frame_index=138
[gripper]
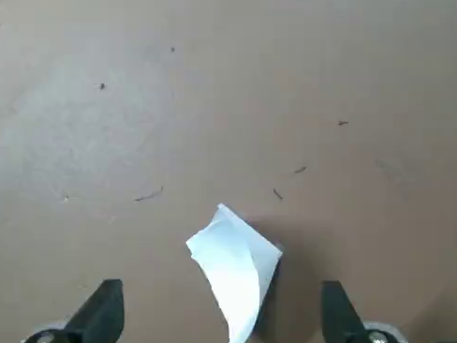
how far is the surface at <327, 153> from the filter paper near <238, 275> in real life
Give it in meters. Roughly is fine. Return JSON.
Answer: {"estimate_m": 0.08}
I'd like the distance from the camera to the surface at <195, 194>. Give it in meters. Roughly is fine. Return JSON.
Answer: {"estimate_m": 0.22}
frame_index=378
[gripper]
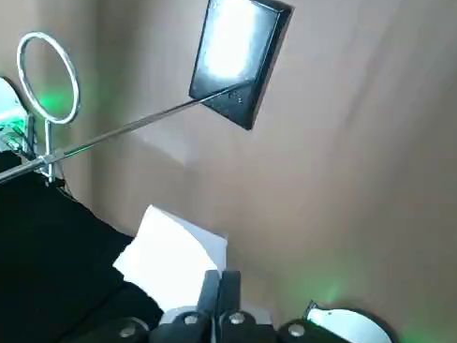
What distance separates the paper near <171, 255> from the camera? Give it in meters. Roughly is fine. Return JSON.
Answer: {"estimate_m": 0.18}
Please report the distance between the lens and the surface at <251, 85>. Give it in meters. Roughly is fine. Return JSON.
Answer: {"estimate_m": 0.57}
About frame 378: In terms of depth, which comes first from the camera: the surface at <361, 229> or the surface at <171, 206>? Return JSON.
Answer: {"estimate": "surface at <361, 229>"}
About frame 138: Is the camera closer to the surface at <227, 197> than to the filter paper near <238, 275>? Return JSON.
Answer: {"estimate": false}
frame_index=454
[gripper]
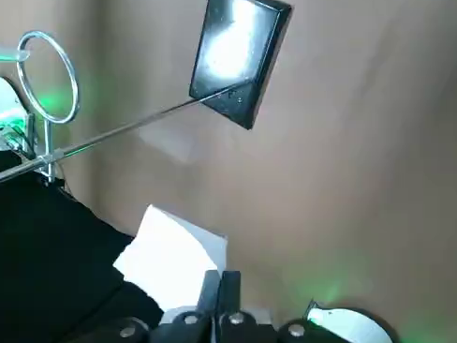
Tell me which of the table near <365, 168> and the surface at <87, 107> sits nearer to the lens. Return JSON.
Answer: {"estimate": "table near <365, 168>"}
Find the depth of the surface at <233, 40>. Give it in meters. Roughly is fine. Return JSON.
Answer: {"estimate_m": 0.55}
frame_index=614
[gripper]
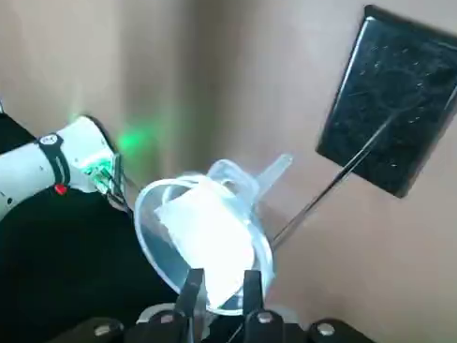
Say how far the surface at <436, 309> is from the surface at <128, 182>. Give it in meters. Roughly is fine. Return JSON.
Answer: {"estimate_m": 0.74}
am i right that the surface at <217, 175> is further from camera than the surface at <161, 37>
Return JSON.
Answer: {"estimate": false}
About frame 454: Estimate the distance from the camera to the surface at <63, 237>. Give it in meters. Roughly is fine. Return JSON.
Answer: {"estimate_m": 0.97}
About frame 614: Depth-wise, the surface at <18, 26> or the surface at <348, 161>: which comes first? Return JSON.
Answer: {"estimate": "surface at <348, 161>"}
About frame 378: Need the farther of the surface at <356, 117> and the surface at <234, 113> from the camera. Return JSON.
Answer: {"estimate": "surface at <234, 113>"}
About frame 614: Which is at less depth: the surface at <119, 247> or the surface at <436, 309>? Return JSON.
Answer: {"estimate": "surface at <436, 309>"}
